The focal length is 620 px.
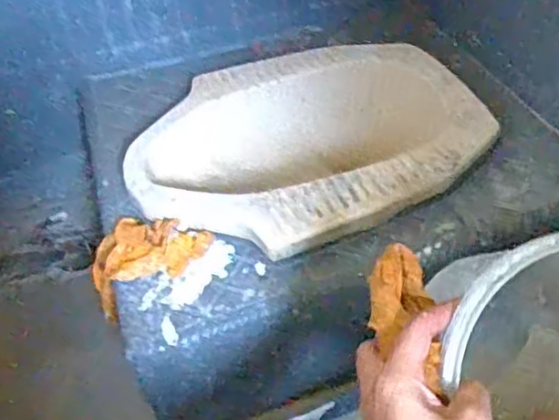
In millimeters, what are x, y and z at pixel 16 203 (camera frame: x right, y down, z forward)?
(-470, -12, 1125)

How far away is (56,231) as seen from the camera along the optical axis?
110.2 centimetres

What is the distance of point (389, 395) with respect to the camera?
0.37 meters

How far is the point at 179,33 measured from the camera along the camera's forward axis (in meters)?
1.09

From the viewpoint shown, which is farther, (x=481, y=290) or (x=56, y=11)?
(x=56, y=11)

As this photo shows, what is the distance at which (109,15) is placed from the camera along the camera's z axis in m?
1.02

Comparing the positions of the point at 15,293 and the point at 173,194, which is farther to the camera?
the point at 15,293

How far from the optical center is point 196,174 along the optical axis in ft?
2.85

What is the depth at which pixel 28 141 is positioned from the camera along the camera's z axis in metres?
1.09

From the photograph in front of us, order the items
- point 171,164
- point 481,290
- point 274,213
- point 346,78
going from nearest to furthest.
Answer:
1. point 481,290
2. point 274,213
3. point 171,164
4. point 346,78

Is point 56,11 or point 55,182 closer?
point 56,11

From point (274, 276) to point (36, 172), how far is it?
589 millimetres

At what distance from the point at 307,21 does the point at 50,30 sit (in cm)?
44.1

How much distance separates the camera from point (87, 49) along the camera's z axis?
1.04 meters

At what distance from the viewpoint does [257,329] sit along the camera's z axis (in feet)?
2.32

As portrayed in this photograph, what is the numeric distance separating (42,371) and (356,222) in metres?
0.62

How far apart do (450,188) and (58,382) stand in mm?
715

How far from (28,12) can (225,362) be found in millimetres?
647

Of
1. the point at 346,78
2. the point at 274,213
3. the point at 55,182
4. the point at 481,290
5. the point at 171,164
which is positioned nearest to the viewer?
the point at 481,290

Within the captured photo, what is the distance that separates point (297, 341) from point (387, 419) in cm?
37.2

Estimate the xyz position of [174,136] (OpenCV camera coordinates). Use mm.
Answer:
(-147, -103, 877)

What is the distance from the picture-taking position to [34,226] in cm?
109.2

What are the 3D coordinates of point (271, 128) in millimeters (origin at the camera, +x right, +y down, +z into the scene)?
(-12, -121, 921)
